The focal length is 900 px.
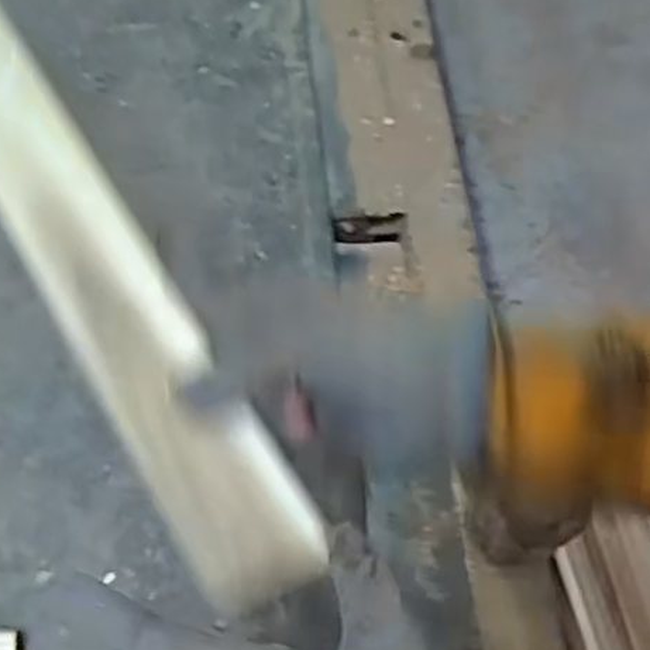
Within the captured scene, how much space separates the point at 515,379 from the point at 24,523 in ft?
1.05

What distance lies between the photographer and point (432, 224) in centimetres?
66.8

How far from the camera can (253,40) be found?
73.7 cm

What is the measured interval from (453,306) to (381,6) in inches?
11.51

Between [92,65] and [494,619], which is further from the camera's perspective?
[92,65]

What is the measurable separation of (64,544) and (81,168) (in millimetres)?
239

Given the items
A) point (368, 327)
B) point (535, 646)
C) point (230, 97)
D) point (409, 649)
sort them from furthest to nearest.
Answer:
point (230, 97)
point (368, 327)
point (535, 646)
point (409, 649)

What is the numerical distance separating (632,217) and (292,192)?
3.952 ft

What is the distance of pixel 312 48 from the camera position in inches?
28.78

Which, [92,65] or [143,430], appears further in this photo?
[92,65]

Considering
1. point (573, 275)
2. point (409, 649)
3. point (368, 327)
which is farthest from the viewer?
point (573, 275)

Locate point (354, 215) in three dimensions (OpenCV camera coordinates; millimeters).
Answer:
(21, -81, 667)

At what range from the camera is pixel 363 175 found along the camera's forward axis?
67.9cm

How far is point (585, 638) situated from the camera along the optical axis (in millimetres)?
1206

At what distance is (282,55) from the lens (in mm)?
728

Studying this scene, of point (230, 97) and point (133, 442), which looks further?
point (230, 97)

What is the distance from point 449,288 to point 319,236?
0.321ft

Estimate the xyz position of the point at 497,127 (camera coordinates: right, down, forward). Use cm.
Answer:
(33.1, -38.3, 179.7)

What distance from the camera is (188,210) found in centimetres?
63.5

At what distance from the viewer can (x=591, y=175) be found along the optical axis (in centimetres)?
176.1

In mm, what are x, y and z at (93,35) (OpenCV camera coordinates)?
(-191, -238, 729)

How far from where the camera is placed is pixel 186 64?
28.36 inches

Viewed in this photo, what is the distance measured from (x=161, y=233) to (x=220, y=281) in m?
0.06
